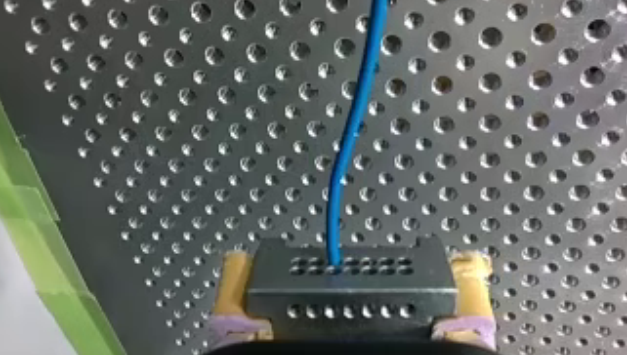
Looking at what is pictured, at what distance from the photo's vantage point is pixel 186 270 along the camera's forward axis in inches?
14.48

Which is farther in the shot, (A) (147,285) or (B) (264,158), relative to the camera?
(A) (147,285)

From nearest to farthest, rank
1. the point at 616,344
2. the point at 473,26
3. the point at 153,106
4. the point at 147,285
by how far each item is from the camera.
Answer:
the point at 473,26, the point at 153,106, the point at 616,344, the point at 147,285

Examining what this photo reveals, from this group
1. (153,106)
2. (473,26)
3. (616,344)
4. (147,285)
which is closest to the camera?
(473,26)

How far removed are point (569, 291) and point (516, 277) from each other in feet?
0.095

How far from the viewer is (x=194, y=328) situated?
0.400m

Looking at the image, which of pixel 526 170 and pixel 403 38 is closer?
pixel 403 38

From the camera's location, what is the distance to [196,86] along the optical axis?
280 mm

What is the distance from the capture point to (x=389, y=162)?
11.13 inches

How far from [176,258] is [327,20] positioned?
7.23 inches

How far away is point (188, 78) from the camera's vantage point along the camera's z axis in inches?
10.98

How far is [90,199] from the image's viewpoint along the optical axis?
343 mm

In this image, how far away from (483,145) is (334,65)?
0.253 ft

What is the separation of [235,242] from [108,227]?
0.256 ft

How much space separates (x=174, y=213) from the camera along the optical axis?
0.336 metres

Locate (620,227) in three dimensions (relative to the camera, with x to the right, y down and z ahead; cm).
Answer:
(14.9, 2.4, 27.8)

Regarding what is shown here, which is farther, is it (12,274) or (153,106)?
(12,274)

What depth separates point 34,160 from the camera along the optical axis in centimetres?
33.4

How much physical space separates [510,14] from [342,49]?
0.070 m

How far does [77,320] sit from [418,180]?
27.7cm

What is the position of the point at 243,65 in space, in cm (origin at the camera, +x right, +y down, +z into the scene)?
(-3.2, -5.1, 26.8)

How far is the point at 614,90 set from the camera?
23.9 centimetres

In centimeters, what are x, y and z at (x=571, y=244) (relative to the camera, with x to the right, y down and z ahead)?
(13.0, 3.4, 29.0)
